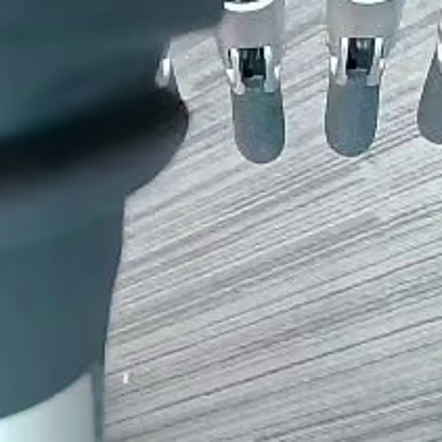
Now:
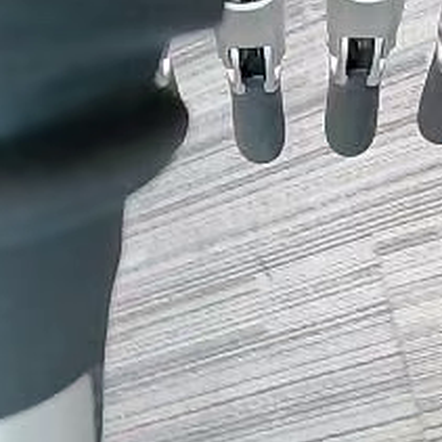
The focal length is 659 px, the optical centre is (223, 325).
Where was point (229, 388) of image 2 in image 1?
[346, 276]
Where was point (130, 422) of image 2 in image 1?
[255, 315]
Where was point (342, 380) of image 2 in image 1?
out of view
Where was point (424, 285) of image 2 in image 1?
out of view
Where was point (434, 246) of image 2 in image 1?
out of view
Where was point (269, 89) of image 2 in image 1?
on the gripper
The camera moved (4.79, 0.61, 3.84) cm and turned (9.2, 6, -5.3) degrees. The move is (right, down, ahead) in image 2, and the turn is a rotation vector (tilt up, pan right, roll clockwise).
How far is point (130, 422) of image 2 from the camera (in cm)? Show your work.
In image 1: (255, 315)
Lens distortion: small
Corrected for the turn = (255, 315) rotated by (-9.2, -6, 5.3) degrees = (182, 421)
Parallax in x = 182 − 130 = 52 px
Pixels from centre = 182 − 223 = -41 px
Depth = (focal length × move right − pixels from centre × move ahead) / parallax = (659 × 4.79 − (-41) × 3.84) / 52 = (3156.61 − (-157.44)) / 52 = 3314.05 / 52 = 63.7 cm
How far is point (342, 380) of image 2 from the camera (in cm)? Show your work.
In image 1: out of view, so can't triangulate
Depth by eye ≈ 58.9 cm
